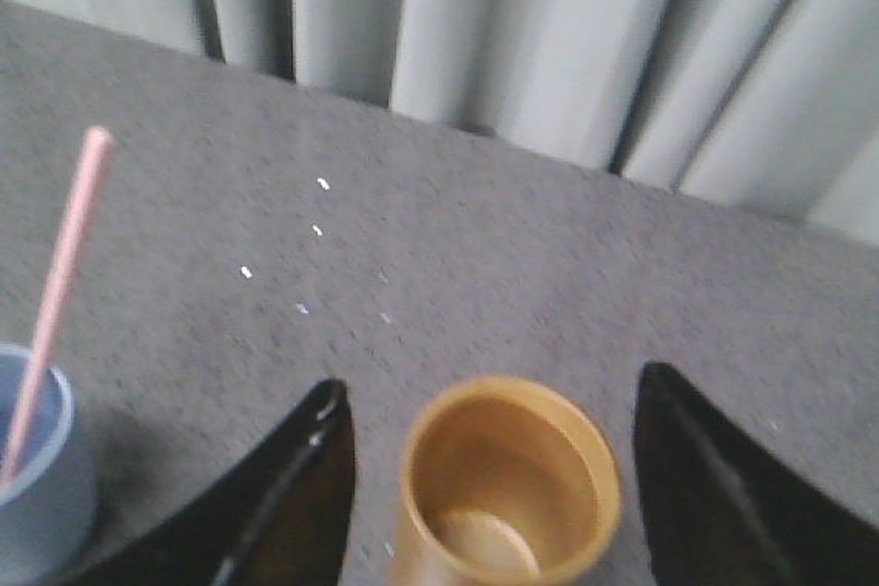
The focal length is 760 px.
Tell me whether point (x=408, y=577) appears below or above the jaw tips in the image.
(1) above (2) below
2

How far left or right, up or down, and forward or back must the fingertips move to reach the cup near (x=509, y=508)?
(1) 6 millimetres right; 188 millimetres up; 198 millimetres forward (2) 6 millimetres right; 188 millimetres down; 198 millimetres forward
2

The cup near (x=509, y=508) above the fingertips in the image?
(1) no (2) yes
1

